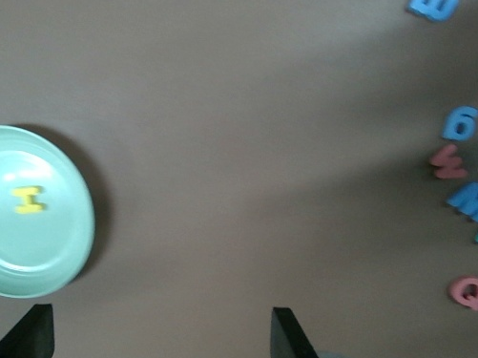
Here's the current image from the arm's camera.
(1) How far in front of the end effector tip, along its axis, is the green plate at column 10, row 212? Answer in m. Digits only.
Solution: 0.270
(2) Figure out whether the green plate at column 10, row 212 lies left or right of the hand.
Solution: left
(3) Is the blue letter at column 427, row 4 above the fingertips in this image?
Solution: yes
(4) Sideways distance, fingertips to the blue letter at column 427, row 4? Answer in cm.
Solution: right by 23.8
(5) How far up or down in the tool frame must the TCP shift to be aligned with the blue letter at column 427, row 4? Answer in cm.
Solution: up by 21.6
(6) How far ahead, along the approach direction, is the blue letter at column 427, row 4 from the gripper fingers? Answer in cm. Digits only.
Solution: 20.2
